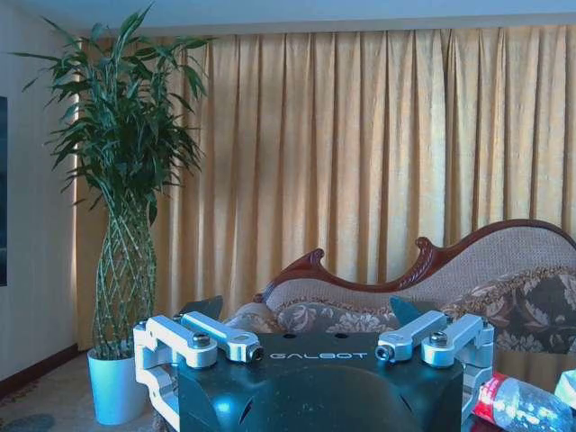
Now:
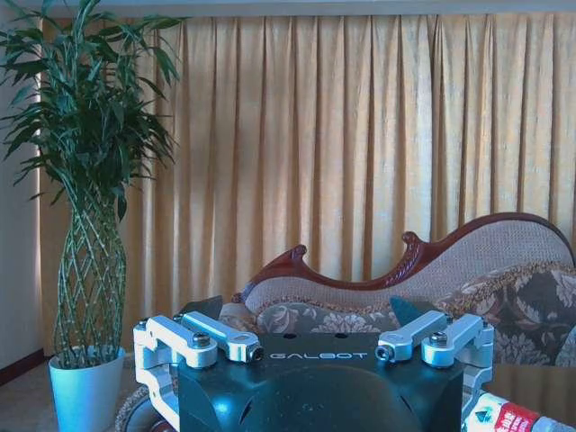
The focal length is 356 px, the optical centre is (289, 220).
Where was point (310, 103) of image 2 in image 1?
[328, 115]
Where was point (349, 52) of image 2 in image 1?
[365, 66]
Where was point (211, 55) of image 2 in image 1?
[234, 70]
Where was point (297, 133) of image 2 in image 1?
[315, 143]
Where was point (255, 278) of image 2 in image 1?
[275, 280]
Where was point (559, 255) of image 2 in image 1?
[568, 260]
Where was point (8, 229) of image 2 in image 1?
[49, 232]
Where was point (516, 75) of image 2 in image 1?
[528, 85]
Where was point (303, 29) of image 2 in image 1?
[321, 44]
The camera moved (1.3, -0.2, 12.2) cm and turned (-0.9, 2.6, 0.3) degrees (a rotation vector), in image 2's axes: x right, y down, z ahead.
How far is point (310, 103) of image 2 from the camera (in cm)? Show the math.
In image 1: (328, 115)
Lens distortion: small
Corrected for the turn = (328, 115) rotated by (0.9, -2.6, -0.3) degrees = (311, 109)
Parallax in y = 109 − 103 = 6 px, too small to triangulate
Depth ≈ 233.0 cm
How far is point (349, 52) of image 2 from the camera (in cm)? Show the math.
In image 1: (365, 66)
Lens distortion: small
Corrected for the turn = (365, 66) rotated by (0.9, -2.6, -0.3) degrees = (348, 60)
Parallax in y = 60 − 52 = 8 px, too small to triangulate
Depth ≈ 231.5 cm
